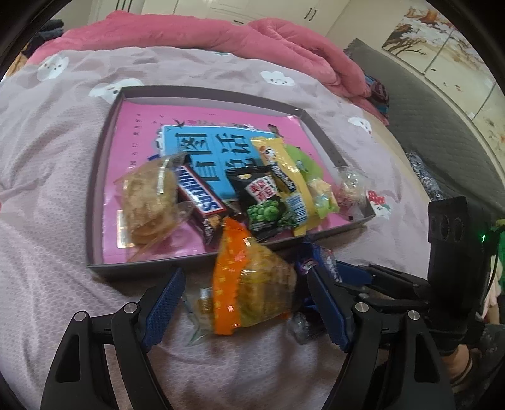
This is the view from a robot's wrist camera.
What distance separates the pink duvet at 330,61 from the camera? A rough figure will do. 69 cm, roughly.
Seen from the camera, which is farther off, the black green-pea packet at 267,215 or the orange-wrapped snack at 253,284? The black green-pea packet, I'd say.
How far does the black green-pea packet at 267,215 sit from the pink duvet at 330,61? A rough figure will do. Roughly 103 cm.
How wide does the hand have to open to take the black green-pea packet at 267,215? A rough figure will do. roughly 4 cm
